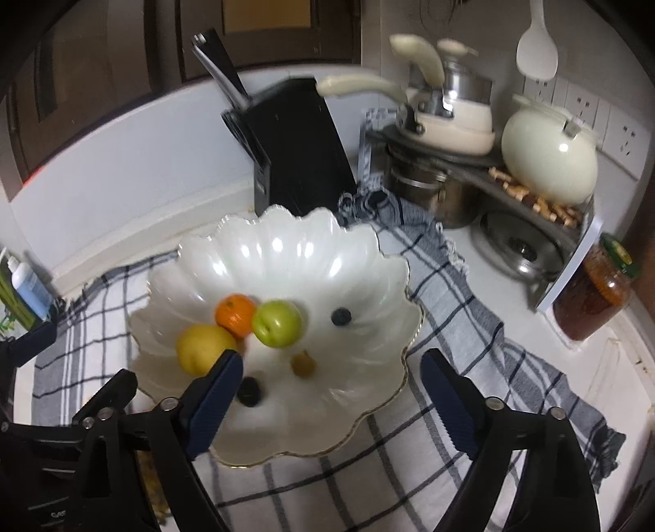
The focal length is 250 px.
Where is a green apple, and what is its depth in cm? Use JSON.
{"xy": [276, 320], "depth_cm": 22.2}
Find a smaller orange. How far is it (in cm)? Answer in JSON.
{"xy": [235, 311], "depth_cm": 24.0}
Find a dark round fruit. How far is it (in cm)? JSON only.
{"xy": [249, 394], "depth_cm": 18.5}
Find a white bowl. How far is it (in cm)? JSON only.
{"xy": [317, 264], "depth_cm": 31.1}
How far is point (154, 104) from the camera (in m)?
0.245
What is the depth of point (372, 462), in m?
0.179
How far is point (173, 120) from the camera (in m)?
0.282
